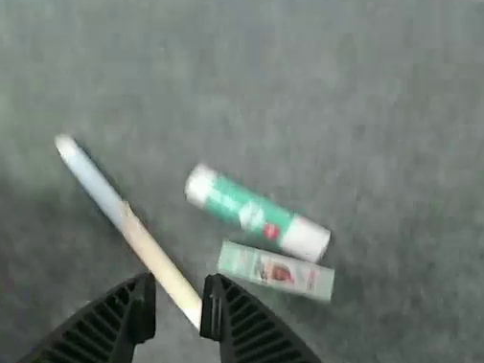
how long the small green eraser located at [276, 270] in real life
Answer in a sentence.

At full length, the small green eraser located at [276, 270] measures close to 2.3 inches.

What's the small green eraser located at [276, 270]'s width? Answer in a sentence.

The breadth of the small green eraser located at [276, 270] is about 0.7 inches.

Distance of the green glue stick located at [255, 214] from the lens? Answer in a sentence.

The green glue stick located at [255, 214] is at a depth of 9.2 inches.

